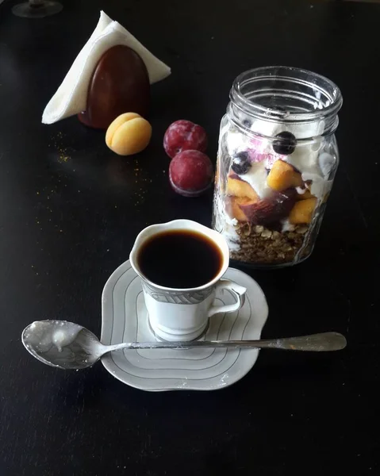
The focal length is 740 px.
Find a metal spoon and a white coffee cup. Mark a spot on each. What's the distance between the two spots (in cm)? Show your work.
Metal spoon: at (88, 347), depth ≈ 46.0 cm
White coffee cup: at (190, 301), depth ≈ 44.5 cm
Gap in the image plane ≈ 7.0 cm
Depth gap = 46.0 − 44.5 = 1.5 cm
Total distance = √(gap in the image plane² + depth gap²) = √(7.0² + 1.5²) = 7.2 cm
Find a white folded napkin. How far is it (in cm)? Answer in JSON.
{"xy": [88, 63], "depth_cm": 63.2}
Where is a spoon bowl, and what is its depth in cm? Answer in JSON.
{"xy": [62, 344], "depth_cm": 46.1}
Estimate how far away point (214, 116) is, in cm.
71.2
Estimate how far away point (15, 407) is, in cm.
44.2
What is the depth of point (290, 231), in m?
0.511
